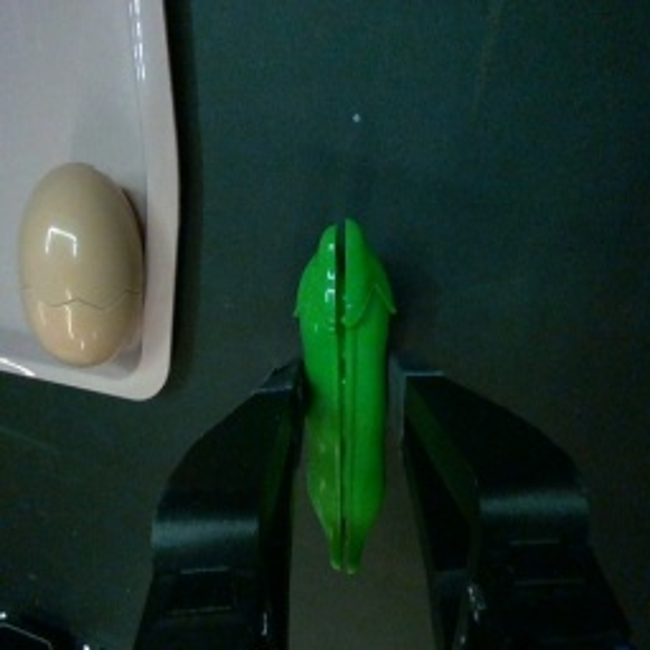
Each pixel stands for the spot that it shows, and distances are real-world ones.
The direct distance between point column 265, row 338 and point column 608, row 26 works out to 13.0 cm.
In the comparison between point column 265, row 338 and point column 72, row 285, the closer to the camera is point column 72, row 285.
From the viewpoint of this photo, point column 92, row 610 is 23.0 cm away.
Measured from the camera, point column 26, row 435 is 20.3 cm away.
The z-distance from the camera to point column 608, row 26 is 10.8 cm.
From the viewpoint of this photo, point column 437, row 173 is 12.8 cm away.
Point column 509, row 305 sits 13.4 cm from the camera.
